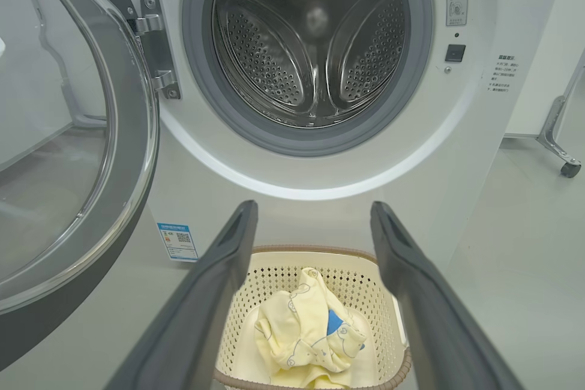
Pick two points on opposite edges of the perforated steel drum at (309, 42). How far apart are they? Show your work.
True size ≈ 25.2 cm
Opposite edges: (214, 42), (403, 43)
Size in the image = √((403 − 214)² + (43 − 42)²) = 189 px
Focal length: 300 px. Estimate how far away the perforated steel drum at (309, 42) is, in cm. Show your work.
Depth = focal length × true size ÷ size in the image = 300 × 25.2 ÷ 189 = 40.0 cm
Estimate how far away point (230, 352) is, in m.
0.450
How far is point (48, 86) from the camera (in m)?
0.272
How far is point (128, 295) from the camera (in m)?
0.585
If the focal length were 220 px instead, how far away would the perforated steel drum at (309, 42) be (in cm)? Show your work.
Depth = focal length × true size ÷ size in the image = 220 × 25.2 ÷ 189 = 29.3 cm
